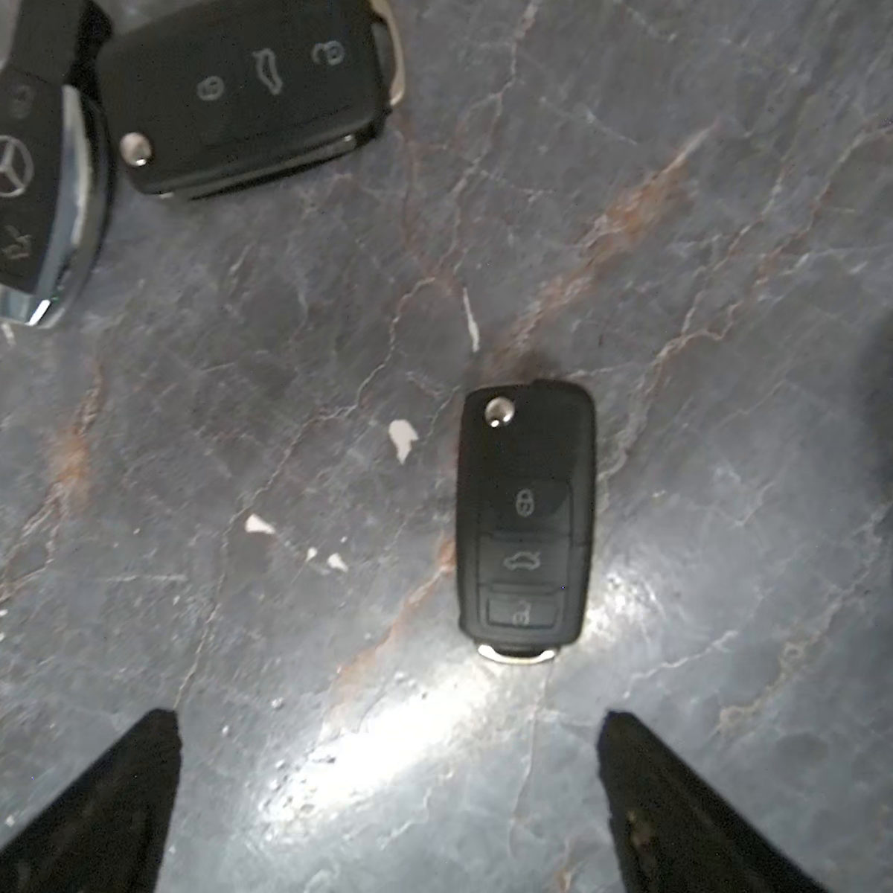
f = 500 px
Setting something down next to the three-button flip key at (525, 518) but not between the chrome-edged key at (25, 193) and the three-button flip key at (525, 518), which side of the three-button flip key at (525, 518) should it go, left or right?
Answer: right
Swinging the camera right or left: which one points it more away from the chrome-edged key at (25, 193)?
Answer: right
